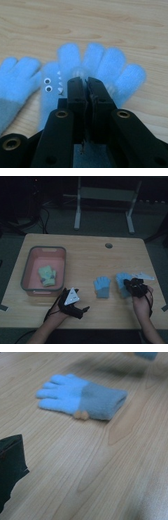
Need to know if the surface at (60, 17) is further from the camera than the surface at (12, 108). True or false?
True
How far is the surface at (155, 14) from where the picture was taken, in inches?
11.4
Camera distance of the surface at (23, 133), in inches?
6.2
Roughly how far is the surface at (23, 133) from the surface at (94, 40) in the actual scene, in inches?
6.7
Estimate the distance that separates the surface at (94, 36) and the surface at (155, 14). In inches, please.
5.2
How far off is the surface at (94, 40) from whoever took this picture, in inches?
9.5
Tell me how far it is between the surface at (60, 17) and the surface at (24, 38). In inches, please.
3.1
